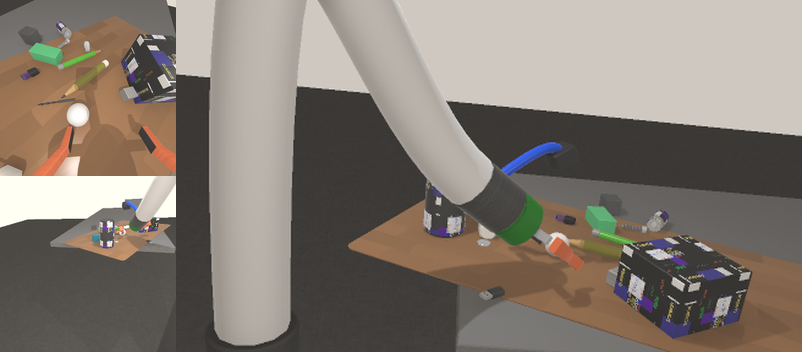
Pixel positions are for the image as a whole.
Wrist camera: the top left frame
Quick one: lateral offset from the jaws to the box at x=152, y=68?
I'd say 75 millimeters to the right.
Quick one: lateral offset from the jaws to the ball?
I'd say 40 millimeters to the left.
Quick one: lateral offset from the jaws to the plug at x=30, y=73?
I'd say 147 millimeters to the left.
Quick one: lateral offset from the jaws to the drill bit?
I'd say 85 millimeters to the left.
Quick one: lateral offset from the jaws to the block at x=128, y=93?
I'd say 50 millimeters to the right.
